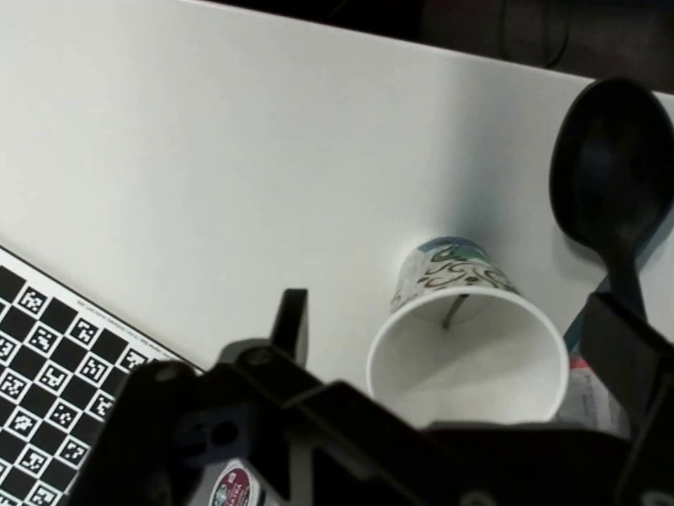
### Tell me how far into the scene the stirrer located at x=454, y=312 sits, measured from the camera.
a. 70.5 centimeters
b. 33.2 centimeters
b.

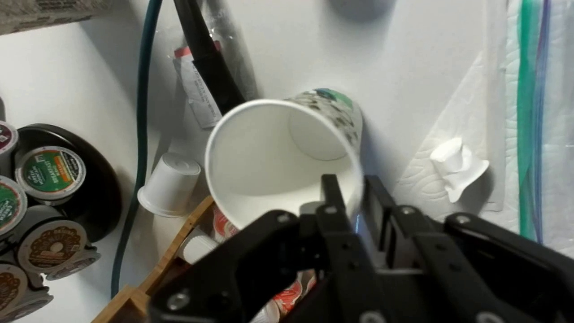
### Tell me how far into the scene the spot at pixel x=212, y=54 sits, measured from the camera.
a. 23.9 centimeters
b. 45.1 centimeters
a.

